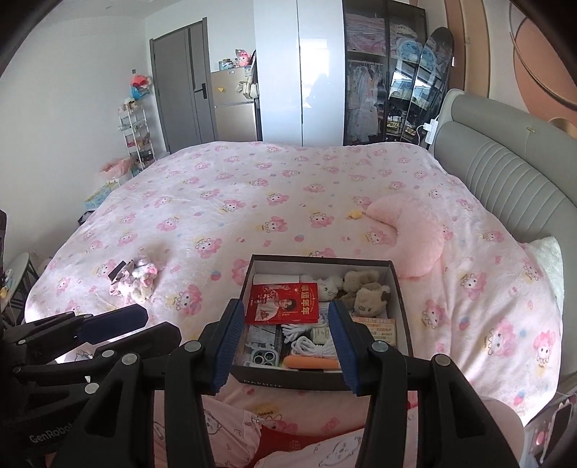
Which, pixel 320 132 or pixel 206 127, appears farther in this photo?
pixel 206 127

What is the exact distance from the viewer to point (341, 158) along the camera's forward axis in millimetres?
1123

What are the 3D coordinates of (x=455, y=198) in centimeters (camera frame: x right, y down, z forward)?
(63.8, -18.0, 64.2)

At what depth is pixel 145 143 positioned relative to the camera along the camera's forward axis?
209.7 centimetres

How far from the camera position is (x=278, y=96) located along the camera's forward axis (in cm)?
168.0

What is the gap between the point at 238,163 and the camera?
1.089 metres

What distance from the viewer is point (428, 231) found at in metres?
0.487

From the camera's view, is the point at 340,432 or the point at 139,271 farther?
the point at 139,271

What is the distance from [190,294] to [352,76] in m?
2.066

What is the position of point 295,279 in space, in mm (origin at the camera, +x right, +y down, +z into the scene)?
(20, 70, 462)

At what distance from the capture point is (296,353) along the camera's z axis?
0.348 metres

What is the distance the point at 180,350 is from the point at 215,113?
95.13 inches

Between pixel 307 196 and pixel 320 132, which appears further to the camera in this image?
pixel 320 132

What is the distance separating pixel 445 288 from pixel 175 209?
0.922 m

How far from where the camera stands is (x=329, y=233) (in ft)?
2.150

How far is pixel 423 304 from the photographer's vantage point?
0.435m

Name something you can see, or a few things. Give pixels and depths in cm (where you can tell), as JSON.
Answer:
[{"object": "printed card", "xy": [375, 328]}, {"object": "grey padded headboard", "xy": [505, 187]}, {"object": "pink crescent cushion", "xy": [411, 241], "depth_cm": 49.8}, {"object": "red booklet", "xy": [283, 304], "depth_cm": 41.5}, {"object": "dark open box", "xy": [400, 302], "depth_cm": 35.7}, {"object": "pink patterned bedspread", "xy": [224, 202], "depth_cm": 80.6}]

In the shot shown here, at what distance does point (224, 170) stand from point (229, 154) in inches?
7.88
